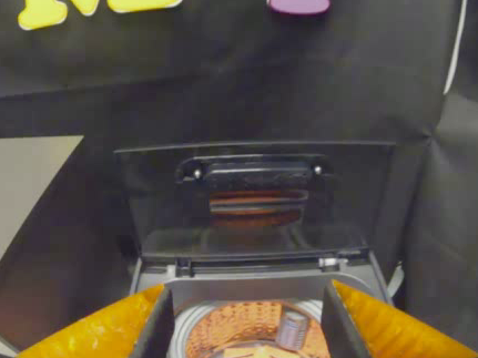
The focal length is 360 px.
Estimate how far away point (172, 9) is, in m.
0.65
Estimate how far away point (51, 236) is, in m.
0.32
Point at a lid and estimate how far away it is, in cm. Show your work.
Pixel: (232, 203)
Edge pixels: (130, 205), (382, 198)
Apparent size = √((382 − 130)² + (205 − 198)²) = 252 px
Actual size ≈ 33.8 cm
Depth = focal length × actual size ÷ apparent size = 360 × 33.8 ÷ 252 = 48.3 cm
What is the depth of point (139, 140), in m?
0.79
